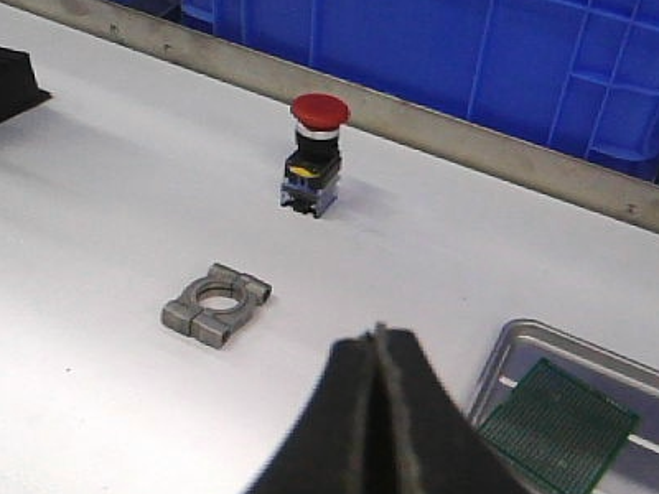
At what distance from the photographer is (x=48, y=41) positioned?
2.317 feet

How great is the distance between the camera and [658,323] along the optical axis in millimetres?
505

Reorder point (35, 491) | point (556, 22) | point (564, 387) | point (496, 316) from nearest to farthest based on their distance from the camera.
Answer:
point (35, 491), point (564, 387), point (496, 316), point (556, 22)

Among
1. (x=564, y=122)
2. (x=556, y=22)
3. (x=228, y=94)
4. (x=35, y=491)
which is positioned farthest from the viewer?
(x=228, y=94)

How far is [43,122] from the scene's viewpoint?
605 mm

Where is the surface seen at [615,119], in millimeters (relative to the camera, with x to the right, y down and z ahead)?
(201, -90, 560)

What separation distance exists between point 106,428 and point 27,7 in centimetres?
49.6

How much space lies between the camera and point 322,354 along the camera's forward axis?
1.481 feet

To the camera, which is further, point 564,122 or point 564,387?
point 564,122

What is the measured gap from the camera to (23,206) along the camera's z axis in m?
0.523

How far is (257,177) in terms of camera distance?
0.581 metres

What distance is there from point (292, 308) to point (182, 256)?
0.079 m

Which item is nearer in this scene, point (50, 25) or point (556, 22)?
point (556, 22)

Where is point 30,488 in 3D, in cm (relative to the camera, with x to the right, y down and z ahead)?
(-12.9, 10.3, 37.0)

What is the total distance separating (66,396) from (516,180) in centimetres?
36.1

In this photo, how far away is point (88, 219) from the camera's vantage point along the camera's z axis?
20.49 inches

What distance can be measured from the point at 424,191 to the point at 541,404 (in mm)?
201

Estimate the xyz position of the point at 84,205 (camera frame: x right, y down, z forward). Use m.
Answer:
(-0.158, -0.028, 0.532)

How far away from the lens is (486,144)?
61.0cm

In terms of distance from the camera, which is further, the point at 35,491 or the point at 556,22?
the point at 556,22

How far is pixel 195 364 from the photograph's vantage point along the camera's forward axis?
0.436m

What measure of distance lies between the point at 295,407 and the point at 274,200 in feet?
0.594

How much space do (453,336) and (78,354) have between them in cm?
20.6
